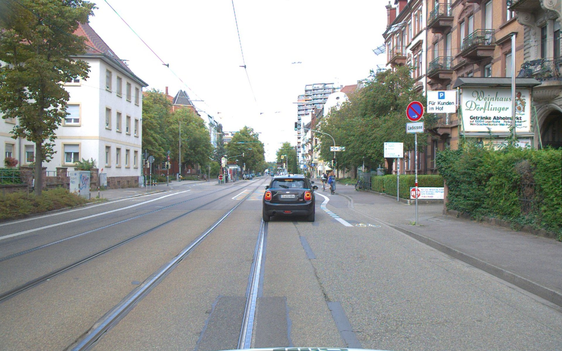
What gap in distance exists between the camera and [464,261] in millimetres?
9063

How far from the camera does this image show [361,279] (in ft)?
23.0

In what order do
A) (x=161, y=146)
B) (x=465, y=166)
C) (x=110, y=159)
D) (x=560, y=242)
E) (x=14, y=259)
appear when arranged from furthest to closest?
(x=161, y=146)
(x=110, y=159)
(x=465, y=166)
(x=560, y=242)
(x=14, y=259)

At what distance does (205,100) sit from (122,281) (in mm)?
43601

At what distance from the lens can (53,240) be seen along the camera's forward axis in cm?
1084

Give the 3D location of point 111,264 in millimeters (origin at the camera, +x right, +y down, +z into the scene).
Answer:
(-2918, 1472, 7920)

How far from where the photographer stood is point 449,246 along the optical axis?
33.1 feet

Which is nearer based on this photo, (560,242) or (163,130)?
(560,242)

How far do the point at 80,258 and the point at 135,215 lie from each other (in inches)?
359

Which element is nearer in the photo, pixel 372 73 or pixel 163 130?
pixel 372 73

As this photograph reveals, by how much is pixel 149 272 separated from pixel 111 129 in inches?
1389

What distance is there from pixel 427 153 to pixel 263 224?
26.4m

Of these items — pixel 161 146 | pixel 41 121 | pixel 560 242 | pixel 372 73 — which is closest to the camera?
pixel 560 242

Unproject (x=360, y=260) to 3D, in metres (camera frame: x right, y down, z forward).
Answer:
(1.36, 1.53, 8.62)

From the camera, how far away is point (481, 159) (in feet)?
46.2

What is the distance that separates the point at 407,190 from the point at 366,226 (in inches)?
385

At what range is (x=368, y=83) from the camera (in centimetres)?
3526

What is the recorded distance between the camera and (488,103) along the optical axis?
55.3 feet

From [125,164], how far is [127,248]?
36.0m

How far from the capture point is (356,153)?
35.5m

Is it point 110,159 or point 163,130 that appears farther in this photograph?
point 163,130

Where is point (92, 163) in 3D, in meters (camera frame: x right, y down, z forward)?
(-15.20, -0.70, 37.20)

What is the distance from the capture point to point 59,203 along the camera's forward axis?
64.6 ft
